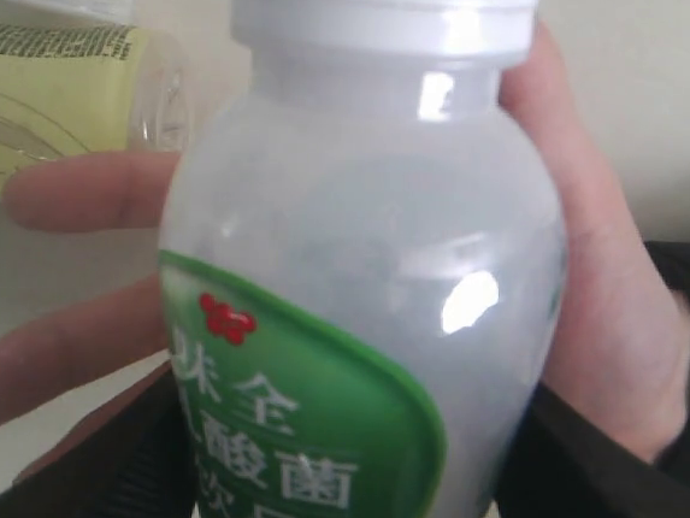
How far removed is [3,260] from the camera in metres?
0.239

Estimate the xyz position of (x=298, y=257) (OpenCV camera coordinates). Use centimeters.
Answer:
(-0.5, 0.0, 6.9)

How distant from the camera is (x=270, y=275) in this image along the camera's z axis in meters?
0.070

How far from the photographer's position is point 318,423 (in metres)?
0.072

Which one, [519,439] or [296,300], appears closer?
[296,300]

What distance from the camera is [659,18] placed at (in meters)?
0.224

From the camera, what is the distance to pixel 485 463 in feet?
0.292

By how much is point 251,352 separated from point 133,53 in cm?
13.1

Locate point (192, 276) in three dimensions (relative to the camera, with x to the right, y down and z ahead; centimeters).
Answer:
(-1.9, 0.2, 7.4)

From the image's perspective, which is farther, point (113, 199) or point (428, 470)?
point (113, 199)

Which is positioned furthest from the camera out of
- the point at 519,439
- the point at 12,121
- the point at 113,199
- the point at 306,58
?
the point at 12,121

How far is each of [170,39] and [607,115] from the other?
0.166 m

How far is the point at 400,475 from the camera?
0.077 metres

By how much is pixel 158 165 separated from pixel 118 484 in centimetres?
7.0

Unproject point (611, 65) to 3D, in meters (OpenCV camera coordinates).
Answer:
(0.102, -0.074, 0.228)

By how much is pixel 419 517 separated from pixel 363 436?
19 mm

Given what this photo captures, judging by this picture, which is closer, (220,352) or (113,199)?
(220,352)

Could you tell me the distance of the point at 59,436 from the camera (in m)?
0.262

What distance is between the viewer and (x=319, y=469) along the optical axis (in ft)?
0.245

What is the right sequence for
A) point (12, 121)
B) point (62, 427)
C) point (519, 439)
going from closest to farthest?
point (519, 439) < point (12, 121) < point (62, 427)

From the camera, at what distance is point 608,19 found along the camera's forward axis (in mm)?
223

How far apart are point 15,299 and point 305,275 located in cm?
21.8
